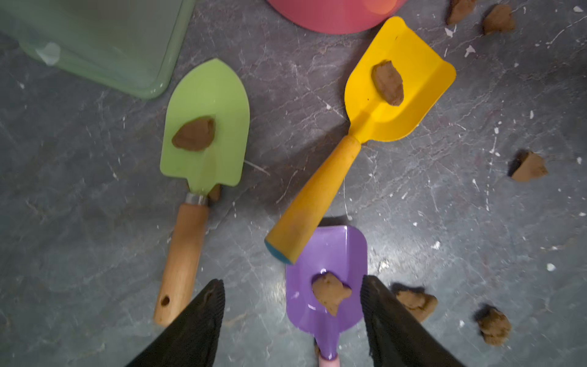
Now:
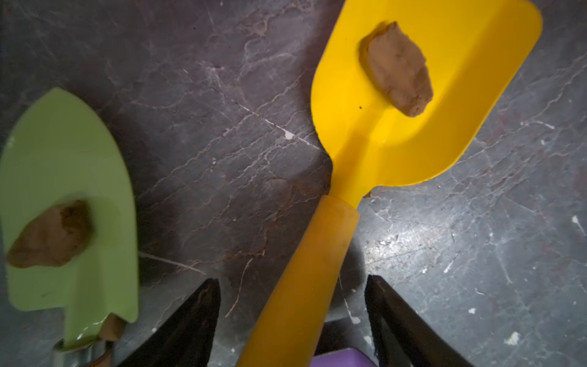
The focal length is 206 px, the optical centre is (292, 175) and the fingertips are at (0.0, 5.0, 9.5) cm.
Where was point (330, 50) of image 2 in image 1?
[358, 68]
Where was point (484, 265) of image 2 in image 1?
[424, 198]
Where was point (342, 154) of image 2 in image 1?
[356, 119]
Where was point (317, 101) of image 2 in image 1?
[347, 91]
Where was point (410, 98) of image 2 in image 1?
[392, 97]
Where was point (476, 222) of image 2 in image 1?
[421, 173]
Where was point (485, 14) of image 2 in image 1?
[433, 66]
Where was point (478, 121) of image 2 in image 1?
[424, 115]
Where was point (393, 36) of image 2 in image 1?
[388, 67]
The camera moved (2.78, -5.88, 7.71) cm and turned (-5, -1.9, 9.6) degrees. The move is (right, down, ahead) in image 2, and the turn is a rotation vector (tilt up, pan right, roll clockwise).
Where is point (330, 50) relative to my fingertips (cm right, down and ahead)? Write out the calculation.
Same point in image 1: (358, 68)
Lens distortion: small, but non-square pixels can throw off triangulation
Depth by eye ≈ 8.3 cm
Right of the camera ≈ 1.5 cm
Down from the camera ≈ -4.7 cm
Offset = (right, down, depth) − fingertips = (1.5, -4.7, 8.3) − (0.0, 5.0, 9.5) = (1.5, -9.7, -1.2) cm
Between the fingers? no
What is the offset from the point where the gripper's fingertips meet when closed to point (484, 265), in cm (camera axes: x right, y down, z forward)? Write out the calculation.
Same point in image 1: (424, 198)
Lens distortion: small
Without the rotation = (424, 198) rotated by (5, 1.9, -9.6) degrees = (434, 157)
Disparity in y = 157 − 265 = -108 px
Pixels from centre = 157 − 175 = -18 px
Depth = (focal length × move down − pixels from centre × move ahead) / disparity = (206 × (-5.88) − (-18) × 7.71) / (-108) = (-1211.28 − (-138.78)) / (-108) = -1072.5 / (-108) = 9.9 cm
Right of the camera ≈ 9.3 cm
Down from the camera ≈ 4.1 cm
Offset = (right, down, depth) − fingertips = (9.3, 4.1, 9.9) − (0.0, 5.0, 9.5) = (9.3, -0.9, 0.4) cm
Between the fingers? no
